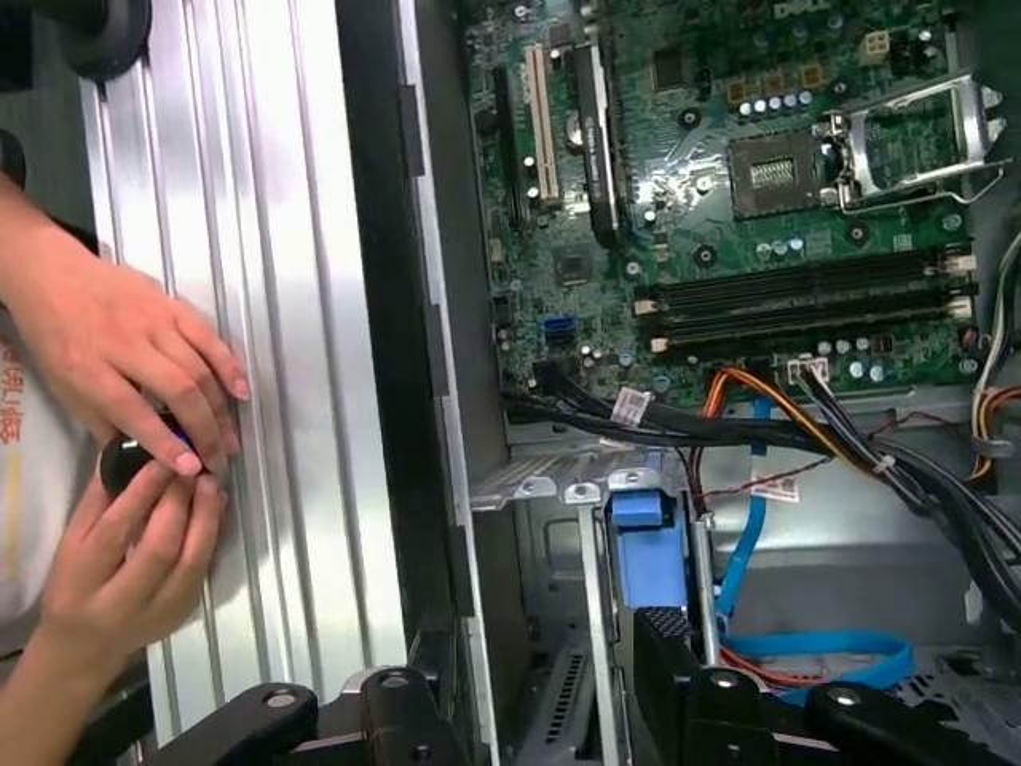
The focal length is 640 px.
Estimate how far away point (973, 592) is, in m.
0.278
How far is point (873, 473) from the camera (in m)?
0.273
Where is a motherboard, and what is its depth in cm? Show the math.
Location: (728, 182)
Edges: (484, 203), (969, 203)
Apparent span = 969 - 484 = 485 px
Physical span ≈ 24.8 cm
Distance from the camera = focal length * physical span / apparent span = 640 * 24.8 / 485 = 32.7 cm
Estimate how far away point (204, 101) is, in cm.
43.1
